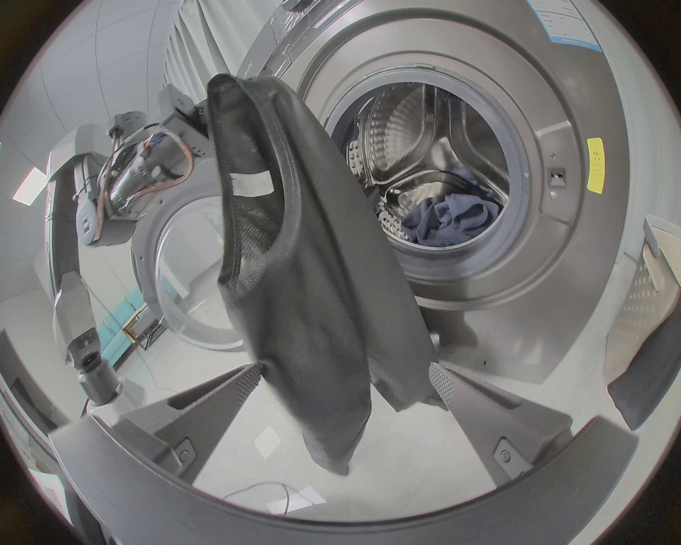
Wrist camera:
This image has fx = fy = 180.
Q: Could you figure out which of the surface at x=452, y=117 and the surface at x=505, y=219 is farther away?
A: the surface at x=452, y=117
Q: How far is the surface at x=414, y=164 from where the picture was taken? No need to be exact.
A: ~449 millimetres
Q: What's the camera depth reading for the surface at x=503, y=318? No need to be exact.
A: ~246 millimetres
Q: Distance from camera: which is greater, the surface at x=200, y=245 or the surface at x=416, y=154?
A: the surface at x=416, y=154
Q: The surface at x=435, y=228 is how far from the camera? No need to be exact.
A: ~412 millimetres
